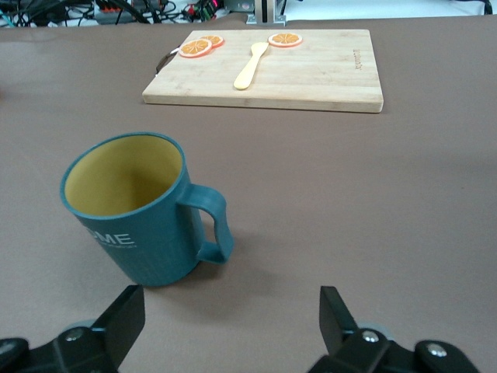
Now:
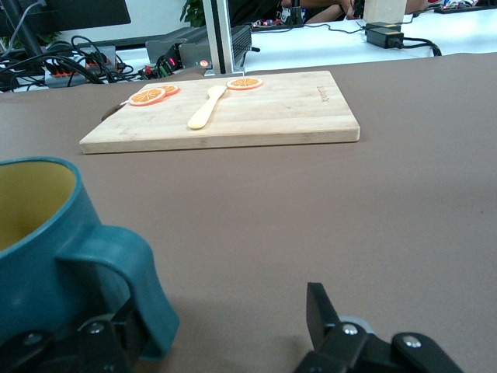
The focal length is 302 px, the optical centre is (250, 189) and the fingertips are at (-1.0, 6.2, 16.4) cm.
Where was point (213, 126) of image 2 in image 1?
[255, 87]
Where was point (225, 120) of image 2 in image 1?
[266, 81]
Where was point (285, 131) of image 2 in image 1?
[317, 99]
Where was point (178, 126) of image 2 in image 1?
[224, 84]
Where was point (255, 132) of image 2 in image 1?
[291, 97]
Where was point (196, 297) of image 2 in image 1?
[242, 228]
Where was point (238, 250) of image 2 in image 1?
[271, 199]
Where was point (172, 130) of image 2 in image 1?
[220, 89]
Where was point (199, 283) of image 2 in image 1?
[244, 219]
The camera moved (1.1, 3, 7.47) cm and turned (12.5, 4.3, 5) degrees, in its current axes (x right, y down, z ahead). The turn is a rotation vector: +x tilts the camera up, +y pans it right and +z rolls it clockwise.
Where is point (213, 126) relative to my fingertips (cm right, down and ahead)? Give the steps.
Match in image 1: (255, 87)
Lens distortion: small
Without the rotation = (255, 87) rotated by (-12.5, -4.3, -5) degrees = (227, 157)
Disparity in y = 157 - 126 = 31 px
Pixels from centre = 157 - 189 = -32 px
Depth = (focal length · move down - pixels from centre · move ahead) / disparity = (302 · 3 - (-32) · 7.47) / 31 = (906 - (-239.04)) / 31 = 1145.04 / 31 = 36.9 cm
Right of the camera ≈ -4.6 cm
Down from the camera ≈ -7.8 cm
Offset = (right, down, depth) - fingertips = (-4.6, -7.8, 36.9) - (-1.0, 6.2, 16.4) = (-3.6, -14.0, 20.5) cm
If I closed now, would that point be between the fingertips? no
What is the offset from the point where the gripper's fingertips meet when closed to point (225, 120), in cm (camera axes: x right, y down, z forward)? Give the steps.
Match in image 1: (266, 81)
Lens distortion: small
Without the rotation = (266, 81) rotated by (-12.5, -4.3, -5) degrees = (237, 151)
Disparity in y = 151 - 120 = 31 px
Pixels from centre = 151 - 189 = -38 px
Depth = (focal length · move down - pixels from centre · move ahead) / disparity = (302 · 3 - (-38) · 7.47) / 31 = (906 - (-283.86)) / 31 = 1189.86 / 31 = 38.4 cm
Right of the camera = (x - centre x) · depth / focal length = (225 - 250) · 38.4 / 302 = -3.2 cm
Down from the camera = (y - centre y) · depth / focal length = (120 - 189) · 38.4 / 302 = -8.8 cm
Offset = (right, down, depth) - fingertips = (-3.2, -8.8, 38.4) - (-1.0, 6.2, 16.4) = (-2.2, -15.0, 22.0) cm
If I closed now, would that point be between the fingertips? no
